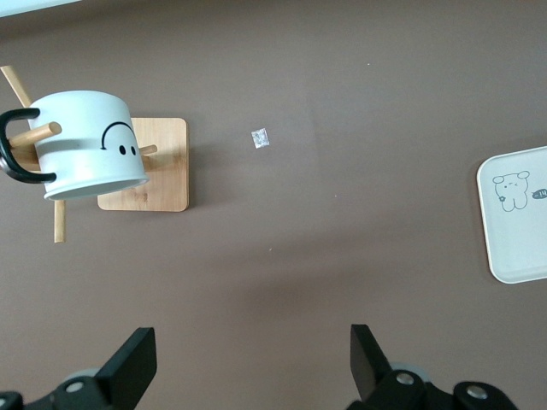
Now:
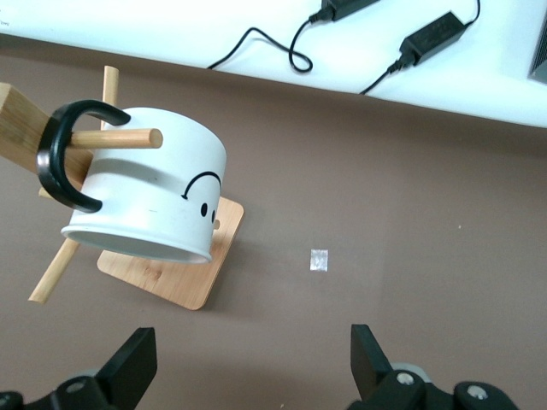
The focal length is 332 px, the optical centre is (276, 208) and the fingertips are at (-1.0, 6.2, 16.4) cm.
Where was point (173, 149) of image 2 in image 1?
[78, 120]
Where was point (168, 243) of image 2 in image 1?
[112, 180]
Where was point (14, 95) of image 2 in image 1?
out of view
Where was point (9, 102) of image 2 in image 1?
out of view
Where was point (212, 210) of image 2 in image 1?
[130, 147]
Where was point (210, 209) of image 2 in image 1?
[128, 147]
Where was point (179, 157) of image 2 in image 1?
[85, 124]
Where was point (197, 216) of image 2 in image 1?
[120, 156]
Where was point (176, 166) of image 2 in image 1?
[87, 131]
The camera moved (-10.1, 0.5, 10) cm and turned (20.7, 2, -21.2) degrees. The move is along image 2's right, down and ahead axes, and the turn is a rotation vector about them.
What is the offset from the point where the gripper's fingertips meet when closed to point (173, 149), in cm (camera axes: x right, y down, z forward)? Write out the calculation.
In image 1: (78, 120)
Lens distortion: small
Without the rotation = (78, 120) rotated by (-20.7, -2, 21.2) degrees = (98, 174)
Parallax in x = 98 - 173 = -75 px
Pixels from centre = 98 - 276 = -178 px
Depth = (focal length × move right - pixels from centre × move ahead) / parallax = (332 × (-10.1) - (-178) × 10) / (-75) = (-3353.2 - (-1780)) / (-75) = -1573.2 / (-75) = 21.0 cm
Right of the camera = (x - centre x) × depth / focal length = (173 - 276) × 21.0 / 332 = -6.5 cm
Down from the camera = (y - centre y) × depth / focal length = (149 - 208) × 21.0 / 332 = -3.7 cm
From the fingertips = (right, down, depth) - fingertips = (-6.5, -3.7, 21.0) - (-1.0, 6.2, 16.4) = (-5.5, -9.9, 4.6) cm
If I closed now, would that point be between the fingertips? no
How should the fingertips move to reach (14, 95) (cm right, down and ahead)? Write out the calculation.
In image 1: out of view, so can't triangulate
Depth ≈ 15.8 cm
Right of the camera ≈ -12.6 cm
Down from the camera ≈ -5.5 cm
From the fingertips = (right, down, depth) - fingertips = (-12.6, -5.5, 15.8) - (-1.0, 6.2, 16.4) = (-11.6, -11.7, -0.6) cm
If I closed now, would that point be between the fingertips? no
